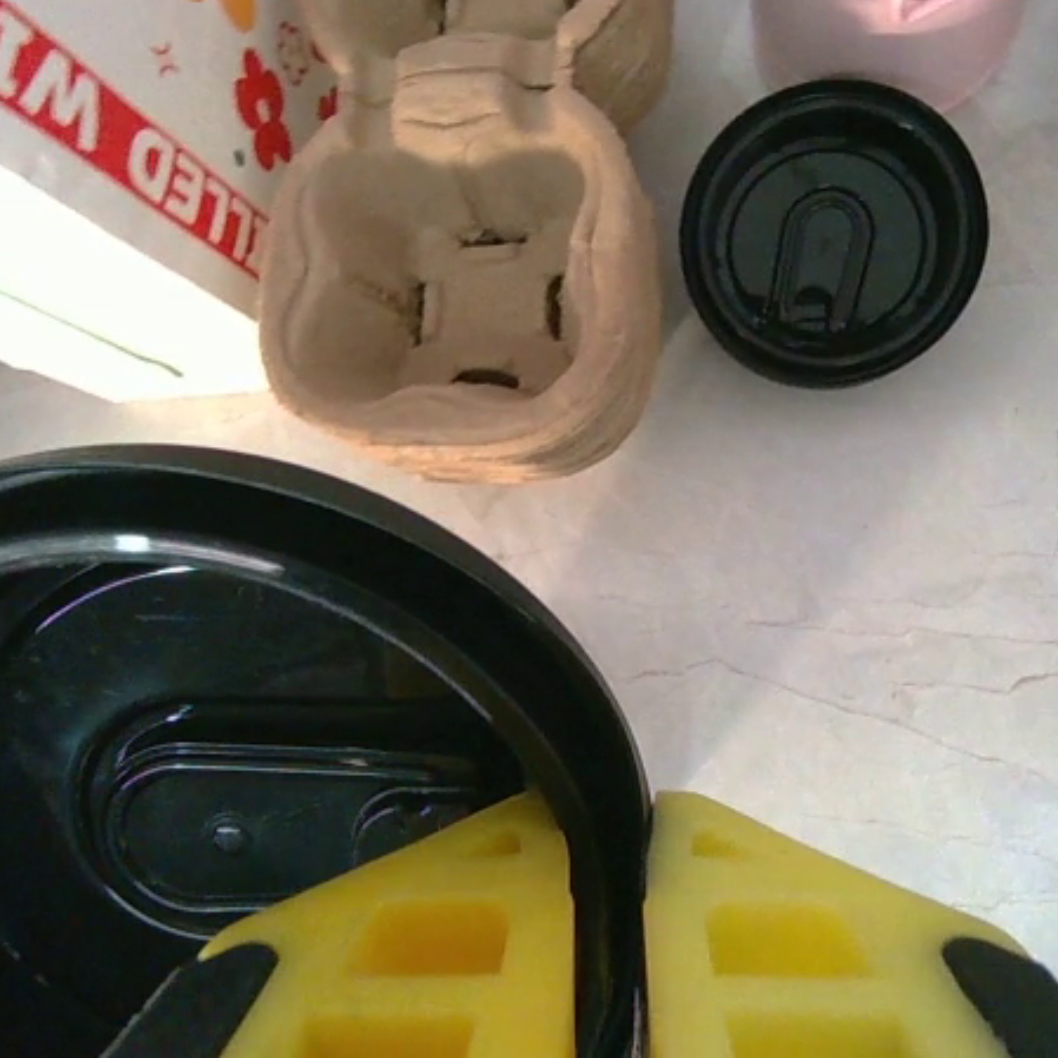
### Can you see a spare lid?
yes

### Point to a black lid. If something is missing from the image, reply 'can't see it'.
(203, 705)

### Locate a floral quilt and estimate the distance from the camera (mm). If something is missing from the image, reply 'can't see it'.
can't see it

